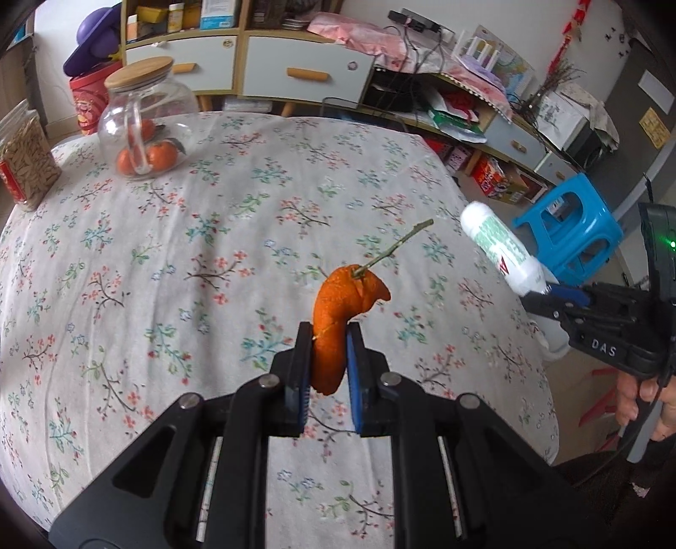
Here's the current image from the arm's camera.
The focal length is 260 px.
Is the table seen at (211, 262) in excess of 40cm from the lens? (Y/N)
N
Next, the distance between the orange peel seen at (338, 313) and the table seen at (211, 262). In cm, please.
Measured in 3D, the distance from the orange peel seen at (338, 313) to the table seen at (211, 262) is 15.3cm.
Of the two, the orange peel seen at (338, 313) and the spot at pixel (346, 431), which is closest to the camera?
In the comparison between the orange peel seen at (338, 313) and the spot at pixel (346, 431), the closer to the camera is the orange peel seen at (338, 313).
So is the spot at pixel (547, 224) further from the camera than 200cm, would you say? (Y/N)
N
What is the distance between the spot at pixel (346, 431) and the spot at pixel (547, 224), measured point to point (cm)?
Between the spot at pixel (346, 431) and the spot at pixel (547, 224), the distance is 145.6cm.
